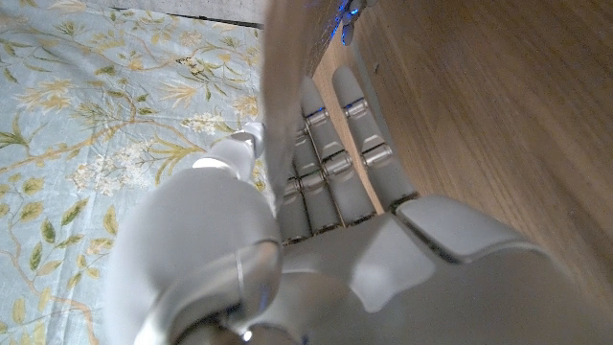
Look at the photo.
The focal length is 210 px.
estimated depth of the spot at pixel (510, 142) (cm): 22.3
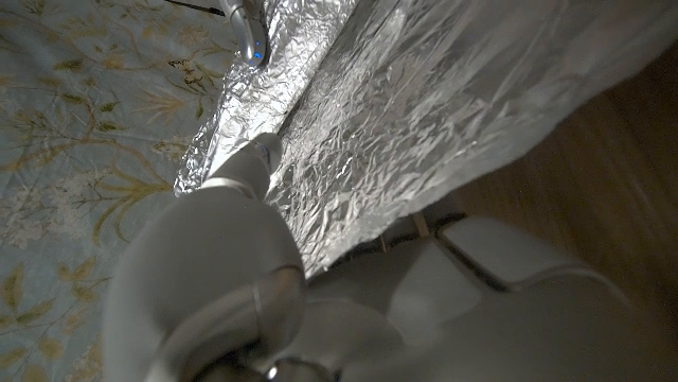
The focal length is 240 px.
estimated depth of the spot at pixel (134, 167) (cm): 43.3
